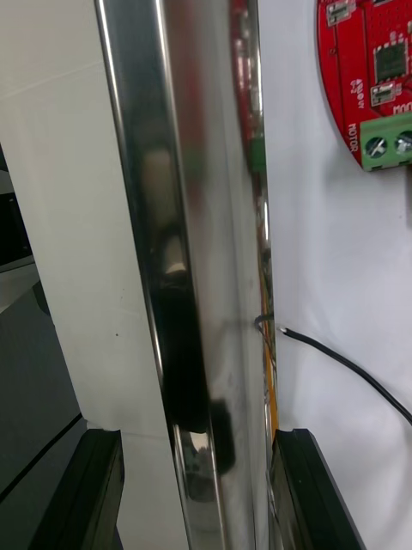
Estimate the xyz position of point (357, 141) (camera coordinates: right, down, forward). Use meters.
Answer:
(0.036, -0.030, 0.076)

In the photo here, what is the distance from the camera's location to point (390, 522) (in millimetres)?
116

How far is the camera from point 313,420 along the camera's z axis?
0.11m

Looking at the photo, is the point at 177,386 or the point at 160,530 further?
the point at 160,530

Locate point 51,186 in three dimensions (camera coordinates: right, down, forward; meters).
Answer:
(-0.045, -0.027, 0.103)

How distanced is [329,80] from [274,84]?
1.2 cm

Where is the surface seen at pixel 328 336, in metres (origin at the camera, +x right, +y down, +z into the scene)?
(0.037, 0.018, 0.097)

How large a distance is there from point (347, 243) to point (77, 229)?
79 mm

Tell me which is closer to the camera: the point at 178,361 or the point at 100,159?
the point at 178,361

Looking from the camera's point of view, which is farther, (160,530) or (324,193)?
(160,530)

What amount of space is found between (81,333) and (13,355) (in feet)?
2.59

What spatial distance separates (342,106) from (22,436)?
1.06 m

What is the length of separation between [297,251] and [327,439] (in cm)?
6.6

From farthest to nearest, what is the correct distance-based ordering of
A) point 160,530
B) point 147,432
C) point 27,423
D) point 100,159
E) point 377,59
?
point 27,423 → point 160,530 → point 147,432 → point 100,159 → point 377,59

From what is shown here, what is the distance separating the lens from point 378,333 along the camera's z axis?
0.304ft

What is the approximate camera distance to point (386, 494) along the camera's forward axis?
0.11 metres

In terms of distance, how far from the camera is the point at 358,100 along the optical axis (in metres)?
0.07

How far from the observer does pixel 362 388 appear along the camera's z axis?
100mm

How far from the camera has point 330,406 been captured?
0.345 feet

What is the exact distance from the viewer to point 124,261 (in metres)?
0.11

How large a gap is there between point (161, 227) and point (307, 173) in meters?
0.04

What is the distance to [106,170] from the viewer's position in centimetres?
9.6

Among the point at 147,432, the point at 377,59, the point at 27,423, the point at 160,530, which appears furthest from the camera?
the point at 27,423
